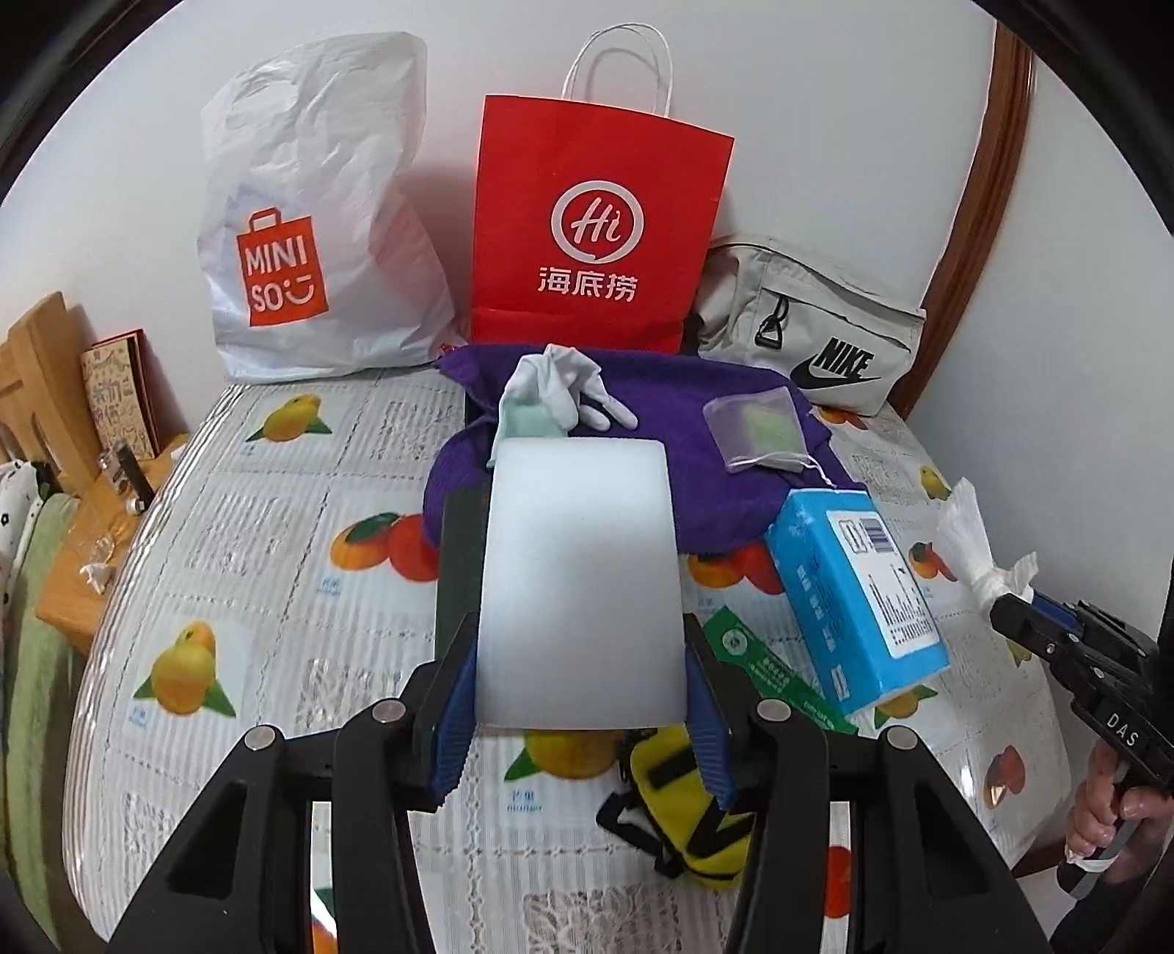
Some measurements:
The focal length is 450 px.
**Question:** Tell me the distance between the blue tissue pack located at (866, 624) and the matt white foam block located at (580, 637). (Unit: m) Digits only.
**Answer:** 0.220

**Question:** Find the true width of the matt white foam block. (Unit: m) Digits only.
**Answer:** 0.049

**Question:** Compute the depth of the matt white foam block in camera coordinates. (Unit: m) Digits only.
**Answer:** 0.101

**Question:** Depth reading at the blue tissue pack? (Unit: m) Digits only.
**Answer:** 0.228

